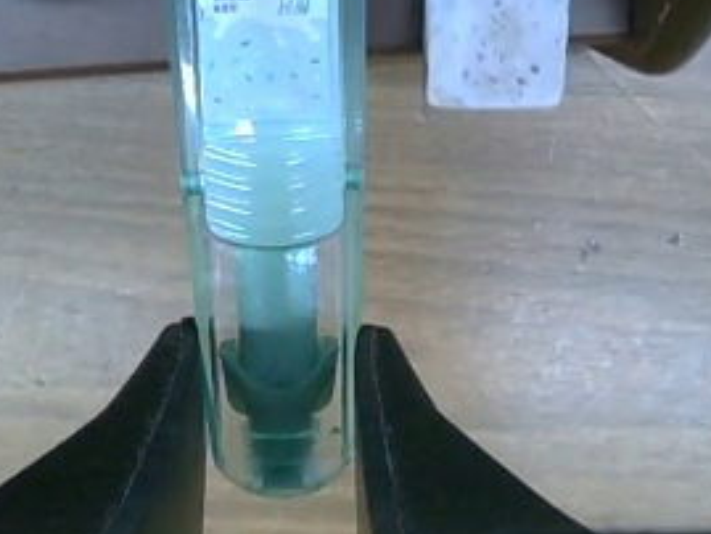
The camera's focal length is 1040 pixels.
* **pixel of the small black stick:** Not found
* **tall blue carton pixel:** Tall blue carton not found
